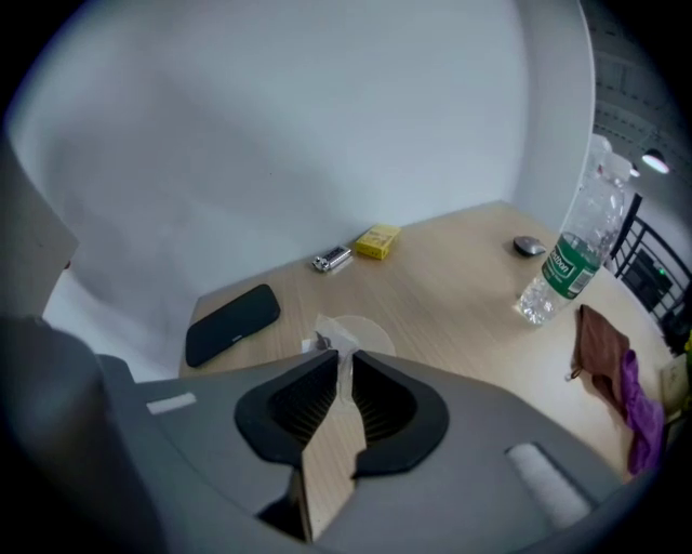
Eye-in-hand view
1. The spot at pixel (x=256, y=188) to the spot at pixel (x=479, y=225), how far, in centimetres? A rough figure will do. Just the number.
49
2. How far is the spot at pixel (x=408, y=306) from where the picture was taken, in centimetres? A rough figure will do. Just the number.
21
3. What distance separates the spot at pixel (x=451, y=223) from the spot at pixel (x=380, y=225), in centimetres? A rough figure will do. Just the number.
18
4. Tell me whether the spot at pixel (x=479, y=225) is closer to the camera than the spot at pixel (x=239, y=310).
no
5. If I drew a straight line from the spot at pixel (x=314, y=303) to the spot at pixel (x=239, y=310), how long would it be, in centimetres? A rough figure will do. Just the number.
12
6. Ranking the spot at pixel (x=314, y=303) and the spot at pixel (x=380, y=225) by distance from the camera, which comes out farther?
spot at pixel (x=380, y=225)
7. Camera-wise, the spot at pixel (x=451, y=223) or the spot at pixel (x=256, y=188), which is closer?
spot at pixel (x=256, y=188)
